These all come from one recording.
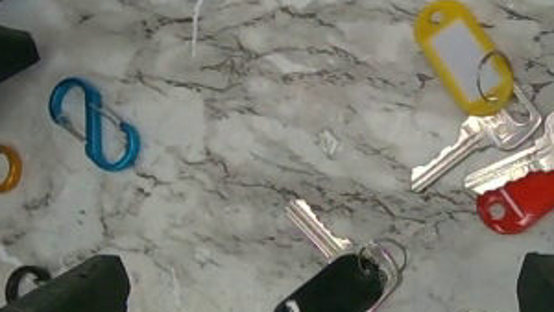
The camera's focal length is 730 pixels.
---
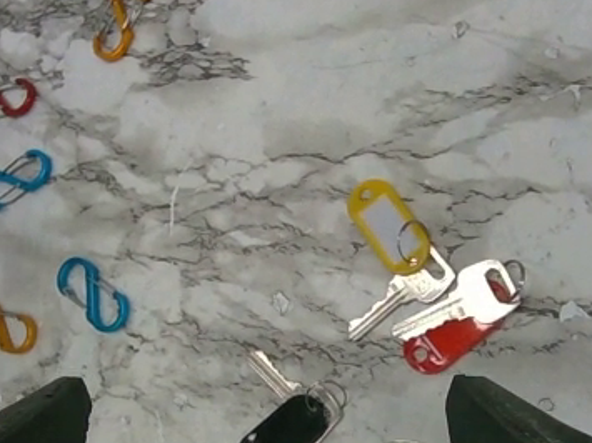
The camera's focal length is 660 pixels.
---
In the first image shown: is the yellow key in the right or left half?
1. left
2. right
2
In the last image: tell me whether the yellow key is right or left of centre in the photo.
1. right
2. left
1
